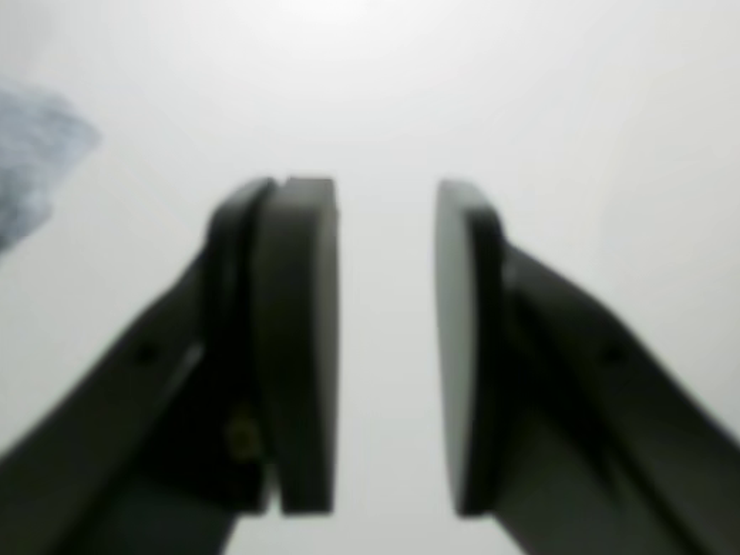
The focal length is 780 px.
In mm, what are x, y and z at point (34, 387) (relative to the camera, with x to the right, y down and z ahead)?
(-94, 31, 220)

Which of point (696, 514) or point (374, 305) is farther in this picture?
point (374, 305)

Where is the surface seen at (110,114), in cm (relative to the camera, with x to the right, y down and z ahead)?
(-7.3, -4.6, 22.4)

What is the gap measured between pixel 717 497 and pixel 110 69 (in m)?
0.204

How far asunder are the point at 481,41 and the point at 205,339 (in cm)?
26.3

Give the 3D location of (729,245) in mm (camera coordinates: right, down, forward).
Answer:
(221, -19, 476)

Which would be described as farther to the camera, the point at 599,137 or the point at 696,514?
the point at 599,137

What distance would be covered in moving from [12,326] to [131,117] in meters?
0.067

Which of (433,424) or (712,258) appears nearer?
(433,424)

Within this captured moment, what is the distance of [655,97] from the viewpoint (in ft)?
1.333

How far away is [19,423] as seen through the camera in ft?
0.716

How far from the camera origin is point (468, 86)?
0.318 meters

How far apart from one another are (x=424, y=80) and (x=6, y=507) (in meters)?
0.262

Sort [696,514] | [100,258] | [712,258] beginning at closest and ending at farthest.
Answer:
[696,514] → [100,258] → [712,258]

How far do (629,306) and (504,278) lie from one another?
34.4cm

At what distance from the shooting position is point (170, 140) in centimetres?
23.6

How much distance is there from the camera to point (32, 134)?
0.168 m

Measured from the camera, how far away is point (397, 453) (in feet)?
1.039

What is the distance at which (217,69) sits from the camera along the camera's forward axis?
243mm

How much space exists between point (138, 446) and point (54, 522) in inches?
0.42

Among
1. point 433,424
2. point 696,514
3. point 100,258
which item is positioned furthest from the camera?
point 433,424

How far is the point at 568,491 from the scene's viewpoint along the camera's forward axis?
0.256 feet

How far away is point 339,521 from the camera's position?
30.0cm
